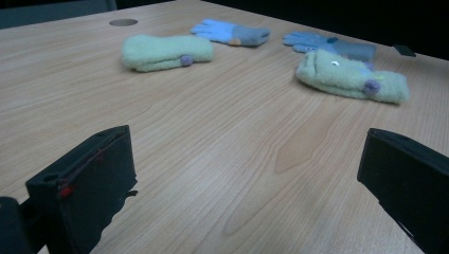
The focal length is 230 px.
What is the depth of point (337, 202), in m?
0.146
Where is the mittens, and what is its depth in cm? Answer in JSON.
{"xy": [164, 52], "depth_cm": 27.3}
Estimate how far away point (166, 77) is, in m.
0.263
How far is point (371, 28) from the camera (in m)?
0.421
